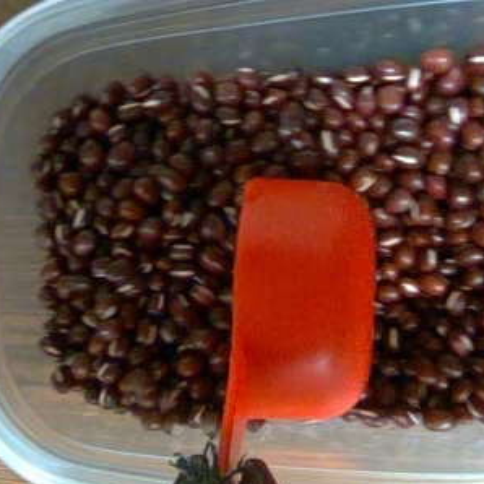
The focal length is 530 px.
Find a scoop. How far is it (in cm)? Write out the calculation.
Location: (306, 246)
Endpoints: (294, 420), (313, 182)
Apparent size = √((313 - 294)² + (420 - 182)²) = 239 px
True size ≈ 5.0 cm
Distance from the camera = focal length × true size / apparent size = 530 × 5.0 / 239 = 11.1 cm
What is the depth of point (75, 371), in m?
0.138
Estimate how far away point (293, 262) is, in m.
0.104
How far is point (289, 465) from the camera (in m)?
0.181
